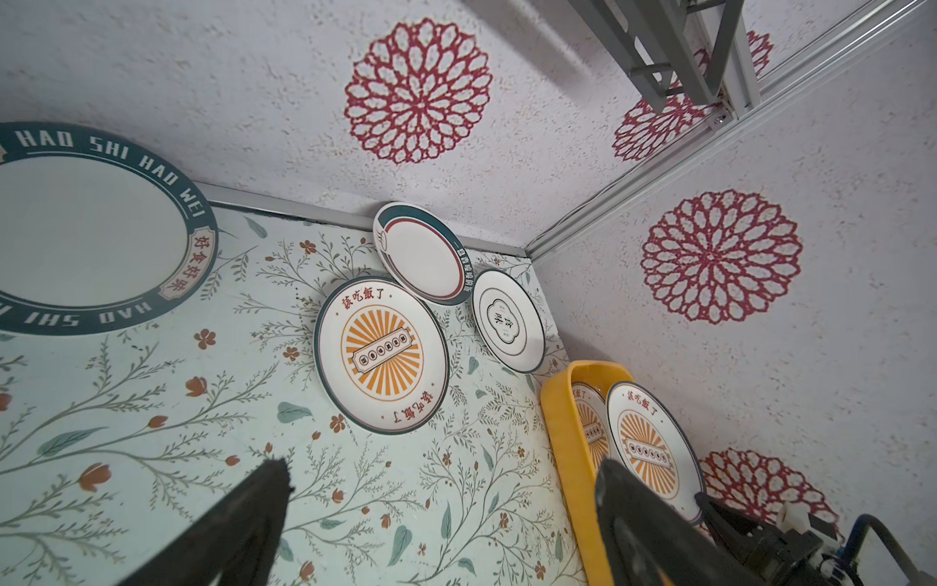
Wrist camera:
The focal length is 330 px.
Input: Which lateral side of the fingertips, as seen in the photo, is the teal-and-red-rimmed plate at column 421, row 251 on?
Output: left
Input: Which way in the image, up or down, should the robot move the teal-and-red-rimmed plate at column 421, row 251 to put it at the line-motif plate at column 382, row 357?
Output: down
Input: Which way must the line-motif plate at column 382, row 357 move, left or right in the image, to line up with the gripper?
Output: right
